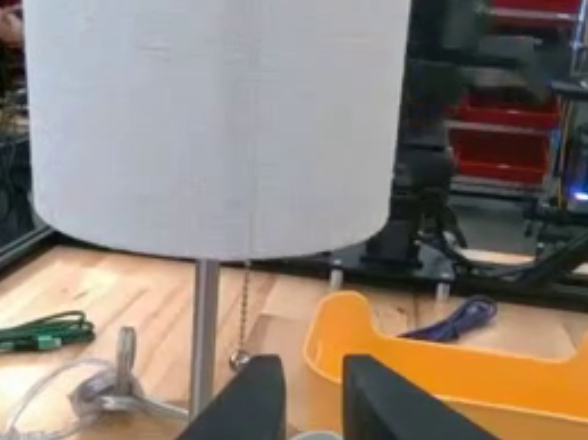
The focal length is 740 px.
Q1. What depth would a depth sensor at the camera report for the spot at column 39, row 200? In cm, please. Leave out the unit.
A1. 27.5

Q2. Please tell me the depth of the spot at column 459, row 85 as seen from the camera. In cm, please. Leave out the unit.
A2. 52.5

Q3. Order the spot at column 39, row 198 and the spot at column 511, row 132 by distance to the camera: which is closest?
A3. spot at column 39, row 198

